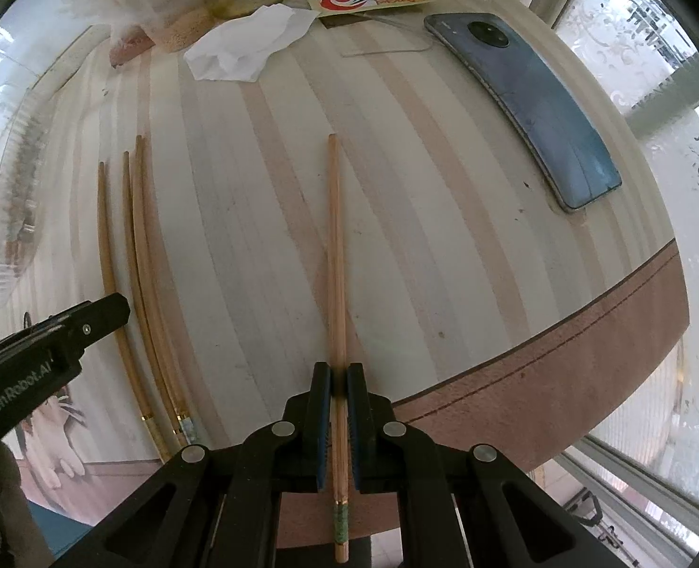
In the actual world, the spot at pixel (135, 141) is how far from the spot at pixel (188, 290) in centimetres?
Answer:
12.8
In the actual world, the spot at pixel (296, 118) is how far from the spot at pixel (385, 55) in centimetres?
Answer:
7.8
In the actual world, the spot at pixel (405, 275) is how far from the spot at pixel (490, 150) in centimetres?
Answer:
8.8
Where along the depth axis is the spot at pixel (490, 150), counting from the camera in centimetres?
Answer:
13.5
Distance of the spot at pixel (405, 275) from camera < 22 cm? Answer yes or no.
Answer:
Yes.
From where the camera stands, is the spot at pixel (284, 469) or the spot at pixel (296, 118) closer?
Answer:
spot at pixel (284, 469)
Range to the spot at pixel (188, 290) in centimetres?
Answer:
13.2
how about the spot at pixel (385, 55), is it farther than 10 cm from the camera
Answer yes or no.
Answer:
Yes.
